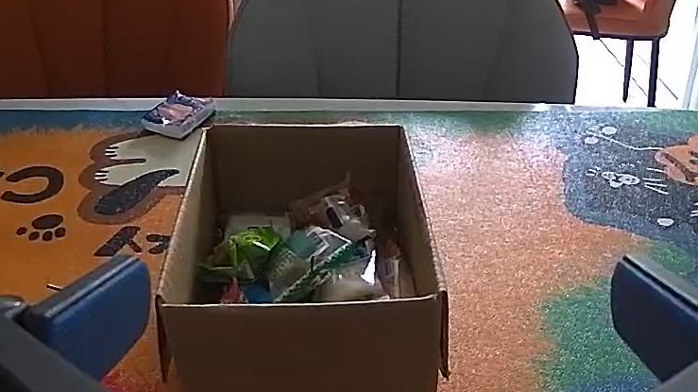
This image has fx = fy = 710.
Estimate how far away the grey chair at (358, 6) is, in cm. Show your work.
Real size ≈ 43.3 cm
Edge pixels: (239, 4), (560, 11)
Size in the image = √((560 − 239)² + (11 − 4)²) = 321 px
Distance from the camera = focal length × real size ÷ size in the image = 710 × 43.3 ÷ 321 = 95.8 cm
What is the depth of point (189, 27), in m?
1.073
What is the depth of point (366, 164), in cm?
55.5
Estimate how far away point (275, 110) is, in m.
0.782
